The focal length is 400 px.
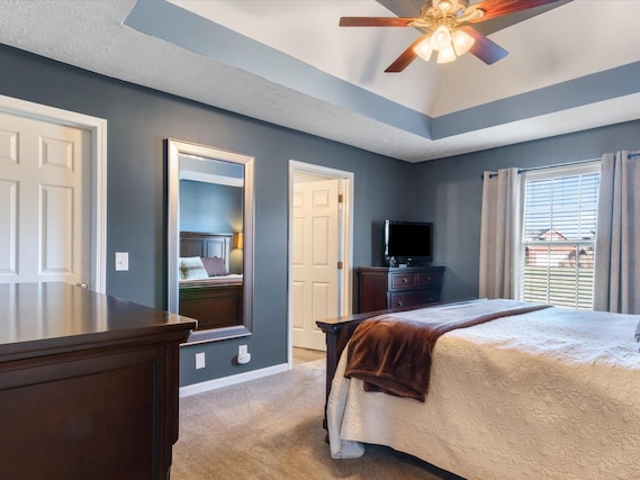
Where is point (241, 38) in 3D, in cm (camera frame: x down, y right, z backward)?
(-128, -50, -255)

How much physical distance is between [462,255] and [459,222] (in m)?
0.40

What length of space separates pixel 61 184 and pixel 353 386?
7.27 feet

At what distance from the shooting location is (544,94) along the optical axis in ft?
10.9

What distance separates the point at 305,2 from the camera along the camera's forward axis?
102 inches

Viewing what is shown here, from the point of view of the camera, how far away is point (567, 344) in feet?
5.74

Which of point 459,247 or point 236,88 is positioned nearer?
point 236,88

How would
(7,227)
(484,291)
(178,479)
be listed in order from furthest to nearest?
(484,291) → (7,227) → (178,479)

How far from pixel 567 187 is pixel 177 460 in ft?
13.2

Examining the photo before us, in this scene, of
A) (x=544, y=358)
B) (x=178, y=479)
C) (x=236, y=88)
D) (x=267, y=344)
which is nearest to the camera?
(x=544, y=358)

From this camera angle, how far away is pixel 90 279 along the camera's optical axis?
2.65 m

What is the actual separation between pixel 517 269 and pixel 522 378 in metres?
2.75

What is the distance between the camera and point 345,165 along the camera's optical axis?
435cm

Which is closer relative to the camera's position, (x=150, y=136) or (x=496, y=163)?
(x=150, y=136)

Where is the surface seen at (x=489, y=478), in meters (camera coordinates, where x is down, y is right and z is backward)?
(1.02, 0.73, -1.70)

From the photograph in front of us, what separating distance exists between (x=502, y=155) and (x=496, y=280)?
1.36 metres

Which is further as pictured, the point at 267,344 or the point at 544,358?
the point at 267,344

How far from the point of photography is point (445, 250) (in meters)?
4.80

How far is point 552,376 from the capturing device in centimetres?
158

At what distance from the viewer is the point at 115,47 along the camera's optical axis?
233cm

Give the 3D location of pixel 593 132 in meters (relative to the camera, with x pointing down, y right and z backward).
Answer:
(-1.01, 2.55, -3.68)

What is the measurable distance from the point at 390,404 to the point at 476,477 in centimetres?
49

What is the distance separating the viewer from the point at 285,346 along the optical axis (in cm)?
375
